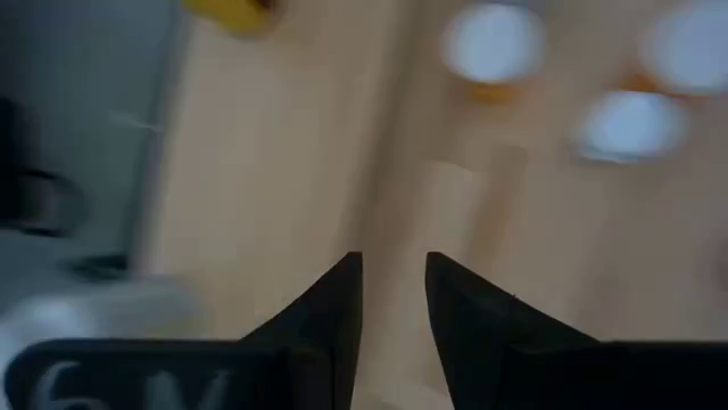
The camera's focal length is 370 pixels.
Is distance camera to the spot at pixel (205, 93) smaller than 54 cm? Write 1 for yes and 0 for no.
1
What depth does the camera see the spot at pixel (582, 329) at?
Estimated at 26.1 cm.
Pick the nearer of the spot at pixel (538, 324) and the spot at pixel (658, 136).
The spot at pixel (538, 324) is in front.
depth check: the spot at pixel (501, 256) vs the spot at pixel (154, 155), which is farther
Looks like the spot at pixel (154, 155).
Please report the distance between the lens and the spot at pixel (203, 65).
Somewhere near 31.1 cm.
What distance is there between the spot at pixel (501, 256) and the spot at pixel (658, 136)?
~12.6 cm
